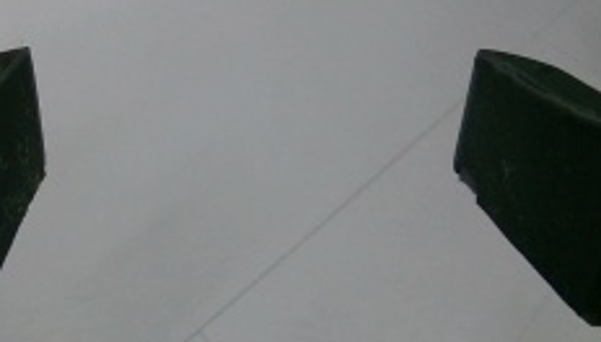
**Need to know the nearer one: point x=454, y=330 or point x=555, y=257.**
Of the two, point x=454, y=330 and point x=555, y=257, the one nearest the camera is point x=555, y=257.

**Which is more close to camera, point x=542, y=257 or point x=273, y=226?**
In the comparison between point x=542, y=257 and point x=273, y=226, the closer to the camera is point x=542, y=257.

**How do point x=361, y=161 and point x=9, y=278 compare, which is closer to the camera?**
Weighing point x=361, y=161 against point x=9, y=278 for camera distance, the nearer is point x=9, y=278.

**From where this photo was taken, how far away is point x=423, y=278?**
Point x=423, y=278 sits 26.6 centimetres from the camera.

**how far away is point x=542, y=257 from point x=361, y=161**
A string stretched from point x=361, y=161 to point x=542, y=257 would measure 20.8 centimetres.

